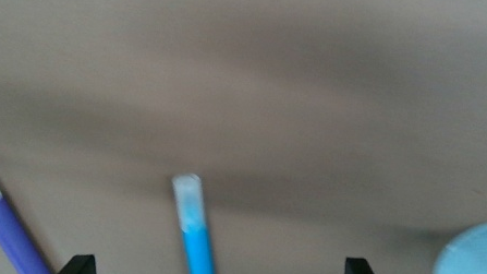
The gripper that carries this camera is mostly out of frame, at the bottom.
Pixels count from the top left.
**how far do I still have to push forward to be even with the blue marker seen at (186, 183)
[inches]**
About 3.9 in.

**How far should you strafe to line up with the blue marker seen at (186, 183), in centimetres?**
Left: 2.9 cm.

